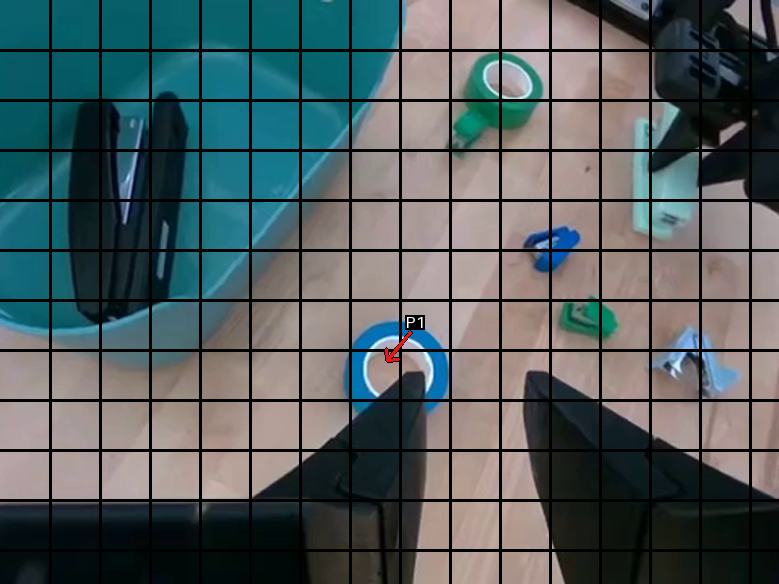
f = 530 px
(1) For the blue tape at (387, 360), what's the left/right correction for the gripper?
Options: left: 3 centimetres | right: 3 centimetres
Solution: left: 3 centimetres
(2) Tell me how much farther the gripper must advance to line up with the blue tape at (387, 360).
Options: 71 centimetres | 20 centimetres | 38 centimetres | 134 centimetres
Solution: 20 centimetres
